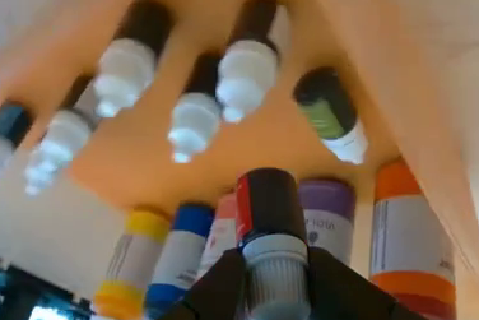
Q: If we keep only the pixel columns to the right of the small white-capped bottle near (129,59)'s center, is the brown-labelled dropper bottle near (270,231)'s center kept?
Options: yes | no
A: yes
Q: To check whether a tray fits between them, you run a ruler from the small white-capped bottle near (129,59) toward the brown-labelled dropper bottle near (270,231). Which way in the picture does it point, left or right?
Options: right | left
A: right
